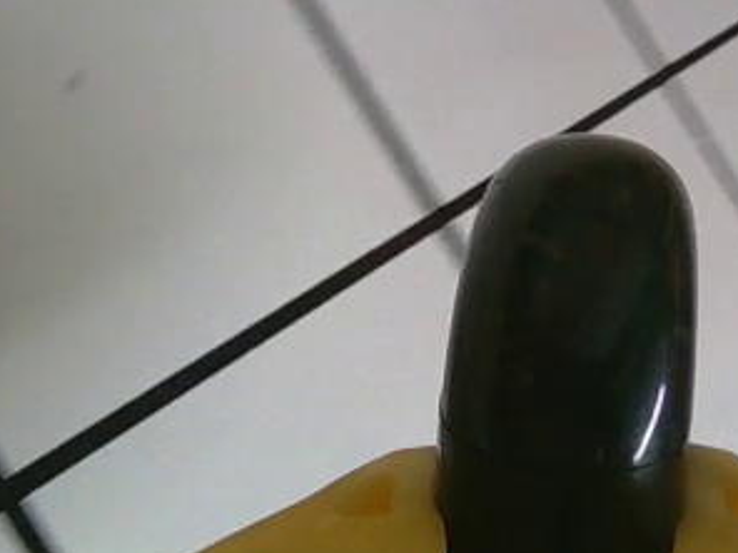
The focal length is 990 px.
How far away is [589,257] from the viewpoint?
0.258ft

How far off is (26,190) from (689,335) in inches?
5.11

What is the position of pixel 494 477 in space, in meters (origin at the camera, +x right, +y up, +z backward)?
(0.010, -0.016, -0.079)

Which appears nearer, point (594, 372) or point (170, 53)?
point (594, 372)

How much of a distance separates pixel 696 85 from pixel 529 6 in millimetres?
63

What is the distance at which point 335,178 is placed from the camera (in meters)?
0.209

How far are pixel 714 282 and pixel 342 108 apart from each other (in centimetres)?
11.5

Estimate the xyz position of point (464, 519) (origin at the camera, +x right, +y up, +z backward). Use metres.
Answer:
(0.008, -0.019, -0.081)

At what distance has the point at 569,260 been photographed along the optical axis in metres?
0.079

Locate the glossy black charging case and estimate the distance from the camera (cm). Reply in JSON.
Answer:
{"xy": [572, 399], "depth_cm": 7.7}

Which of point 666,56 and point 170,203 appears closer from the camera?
point 170,203

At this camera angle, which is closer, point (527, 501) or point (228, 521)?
point (527, 501)

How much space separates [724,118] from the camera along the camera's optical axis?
0.283m

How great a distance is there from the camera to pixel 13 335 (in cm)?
17.1

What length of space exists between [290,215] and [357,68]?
4.1 cm

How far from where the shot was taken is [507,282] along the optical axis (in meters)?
0.080

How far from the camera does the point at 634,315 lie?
78 millimetres

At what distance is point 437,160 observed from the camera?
8.82 inches
